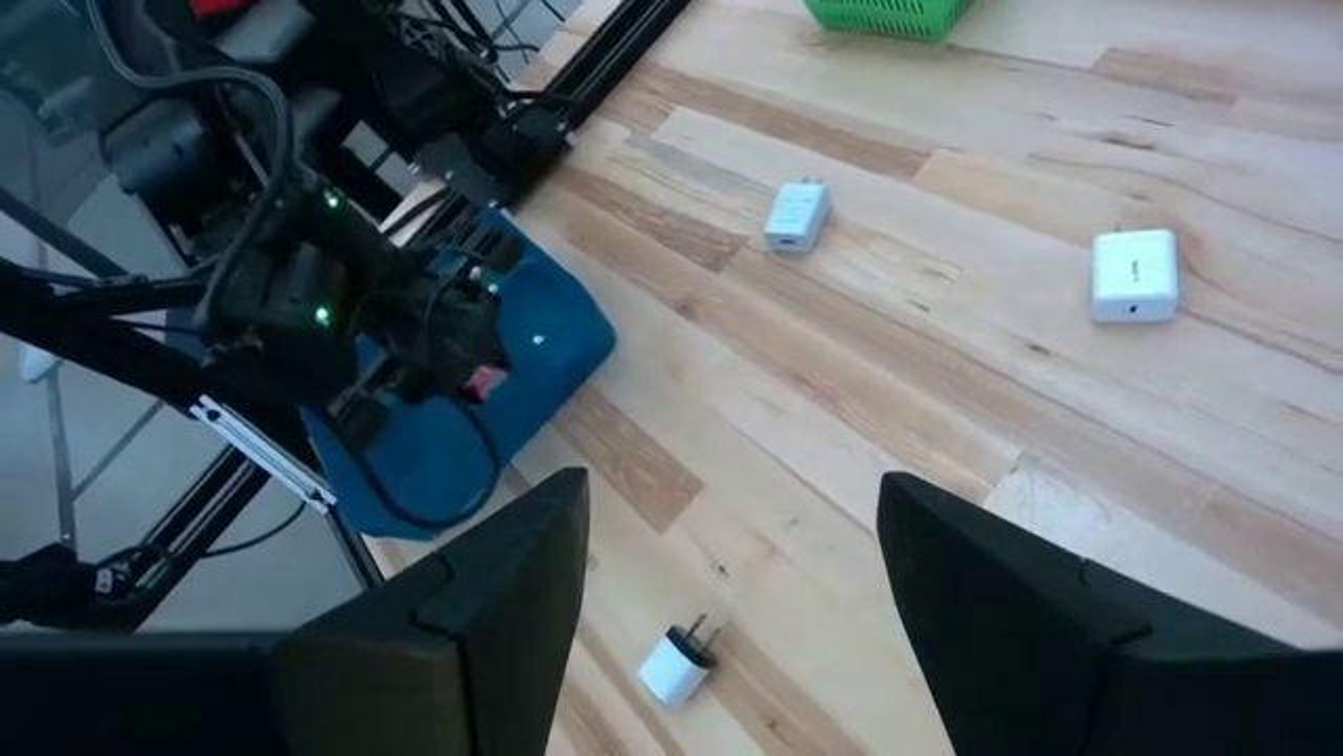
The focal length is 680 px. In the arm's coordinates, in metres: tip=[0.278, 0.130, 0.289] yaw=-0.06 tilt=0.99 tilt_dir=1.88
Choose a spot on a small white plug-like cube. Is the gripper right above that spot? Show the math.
Small white plug-like cube: pixel (1136, 255)
Where the gripper would land: (981, 692)
Error right in the image ~ 0.130 m
Error up in the image ~ 0.214 m
Image right, in the arm's axes = (cos(yaw), sin(yaw)) = (cos(-0.06), sin(-0.06)) = (0.998, -0.060)
Image up, in the arm's axes = (-sin(yaw), cos(yaw)) = (0.060, 0.998)
Move = error right * image right + error up * image up = 0.130 * (0.998, -0.060) + 0.214 * (0.060, 0.998) = (0.143, 0.206) m
Target = tip + move = (0.278, 0.130) + (0.143, 0.206) = (0.421, 0.336) m
Distance to move = sqrt(0.143**2 + 0.206**2) = 0.251 m
Lined up (within 0.02 m)? 0.251 >= 0.02, so no
